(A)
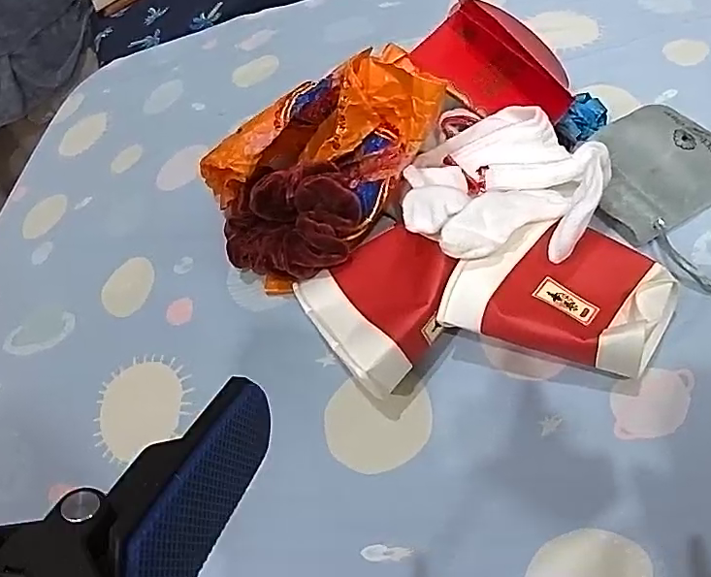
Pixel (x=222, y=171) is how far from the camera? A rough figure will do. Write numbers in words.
thirty-two centimetres
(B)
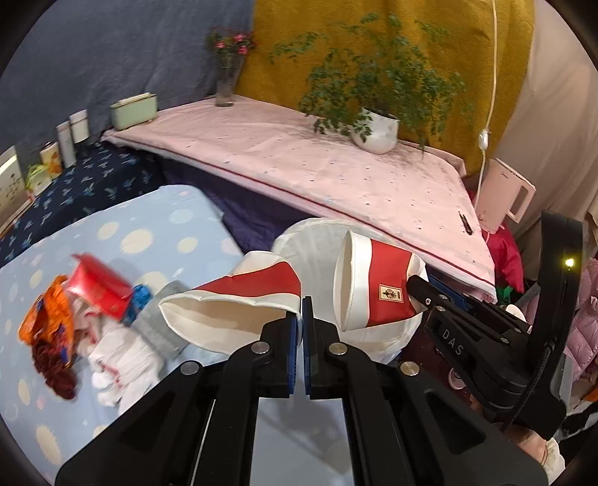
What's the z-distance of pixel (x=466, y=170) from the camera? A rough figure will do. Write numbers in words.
seventy-five centimetres
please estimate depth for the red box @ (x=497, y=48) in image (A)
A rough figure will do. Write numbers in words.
thirty-one centimetres
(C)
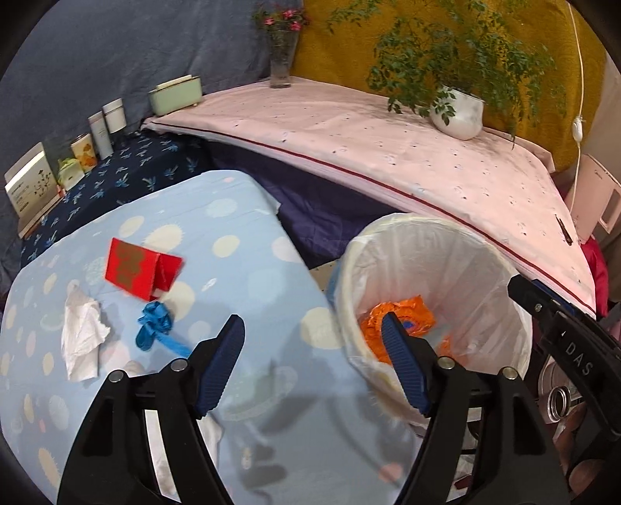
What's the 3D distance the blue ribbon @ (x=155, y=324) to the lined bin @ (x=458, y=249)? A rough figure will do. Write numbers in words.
thirty-nine centimetres
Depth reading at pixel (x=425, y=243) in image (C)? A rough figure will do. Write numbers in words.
thirty-two centimetres
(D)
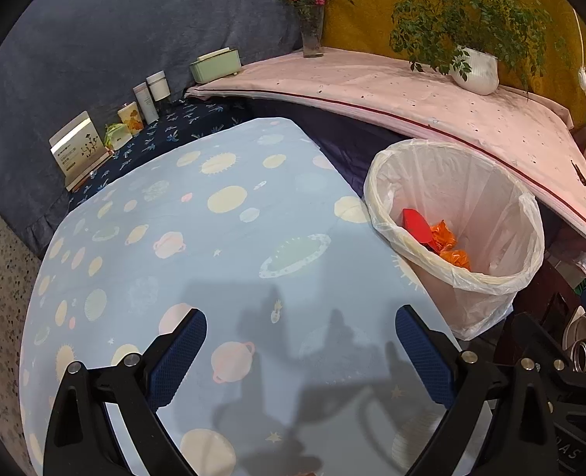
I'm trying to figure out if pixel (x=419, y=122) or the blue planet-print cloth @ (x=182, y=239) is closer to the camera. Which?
the blue planet-print cloth @ (x=182, y=239)
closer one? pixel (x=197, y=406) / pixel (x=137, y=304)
pixel (x=197, y=406)
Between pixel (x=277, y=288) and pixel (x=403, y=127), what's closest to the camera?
pixel (x=277, y=288)
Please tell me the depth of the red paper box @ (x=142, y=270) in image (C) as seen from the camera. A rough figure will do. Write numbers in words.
twenty centimetres
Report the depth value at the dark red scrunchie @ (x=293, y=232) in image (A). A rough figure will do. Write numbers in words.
thirty centimetres
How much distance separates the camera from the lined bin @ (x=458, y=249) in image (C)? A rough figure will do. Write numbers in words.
thirty centimetres
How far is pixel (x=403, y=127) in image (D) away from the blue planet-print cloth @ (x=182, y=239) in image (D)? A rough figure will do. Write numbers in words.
thirty-eight centimetres
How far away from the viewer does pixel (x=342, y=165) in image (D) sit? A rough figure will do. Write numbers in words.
seventy-three centimetres
